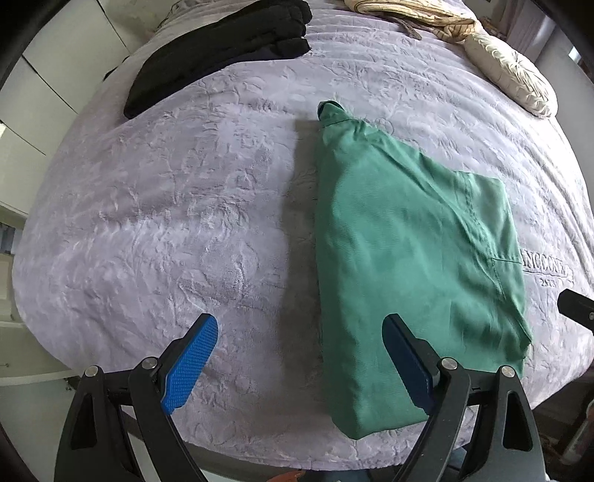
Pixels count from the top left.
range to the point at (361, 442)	0.192 m
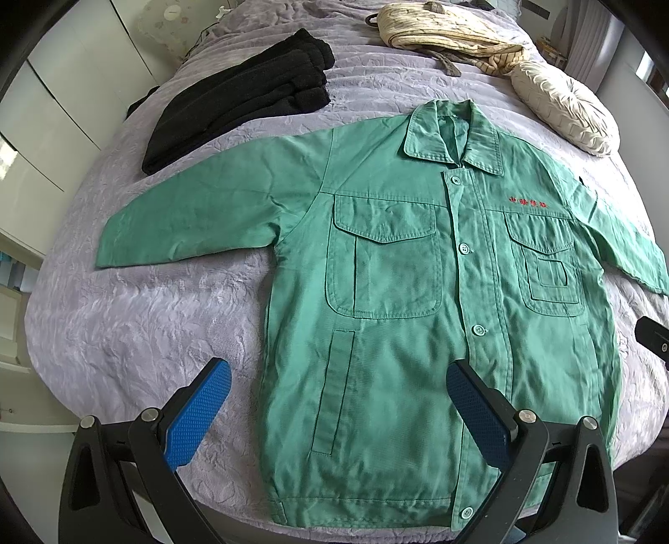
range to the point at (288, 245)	0.313 m
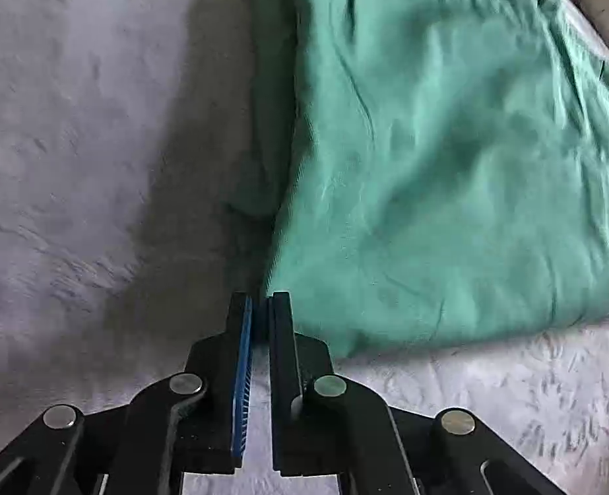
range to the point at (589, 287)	0.227 m
